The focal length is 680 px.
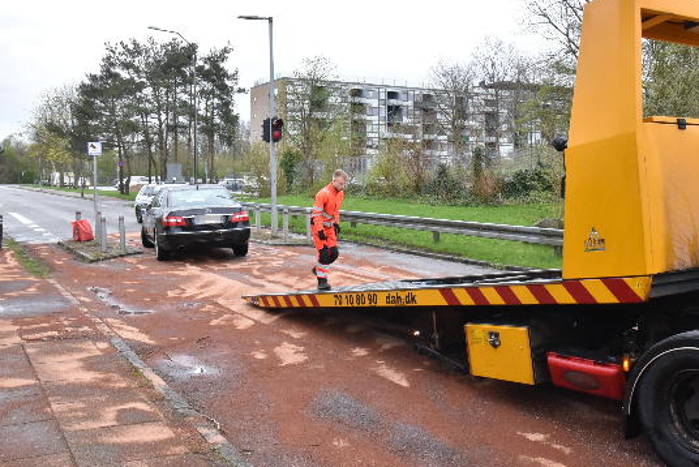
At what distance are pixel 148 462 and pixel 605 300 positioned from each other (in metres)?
2.94

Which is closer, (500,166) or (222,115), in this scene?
(500,166)

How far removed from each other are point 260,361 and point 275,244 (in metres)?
11.0

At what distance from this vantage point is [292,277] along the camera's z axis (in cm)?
1227

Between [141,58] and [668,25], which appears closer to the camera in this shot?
[668,25]

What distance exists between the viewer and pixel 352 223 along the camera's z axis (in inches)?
770

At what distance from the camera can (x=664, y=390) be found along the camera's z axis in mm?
3835

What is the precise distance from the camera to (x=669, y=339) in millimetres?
3798

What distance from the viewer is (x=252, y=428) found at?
487 cm

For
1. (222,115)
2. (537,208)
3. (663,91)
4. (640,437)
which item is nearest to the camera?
(640,437)

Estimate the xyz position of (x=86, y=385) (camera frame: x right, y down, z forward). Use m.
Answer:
(-2.13, 1.24, 5.73)

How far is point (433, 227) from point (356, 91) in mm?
44590

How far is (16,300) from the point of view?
32.5 ft

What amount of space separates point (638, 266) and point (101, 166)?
84066 mm

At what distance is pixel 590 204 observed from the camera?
13.8ft

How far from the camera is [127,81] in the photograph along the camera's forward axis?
5330cm

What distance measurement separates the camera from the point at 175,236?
568 inches

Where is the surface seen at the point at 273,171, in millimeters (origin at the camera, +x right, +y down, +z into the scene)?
(-2086, -1706, 19113)

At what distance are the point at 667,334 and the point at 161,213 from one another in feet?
41.1

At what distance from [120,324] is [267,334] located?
200cm

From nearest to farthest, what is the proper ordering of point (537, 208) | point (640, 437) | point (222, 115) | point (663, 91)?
1. point (640, 437)
2. point (663, 91)
3. point (537, 208)
4. point (222, 115)

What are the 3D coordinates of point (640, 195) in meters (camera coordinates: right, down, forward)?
(1.69, -0.22, 3.86)

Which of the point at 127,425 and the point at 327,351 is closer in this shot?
the point at 127,425
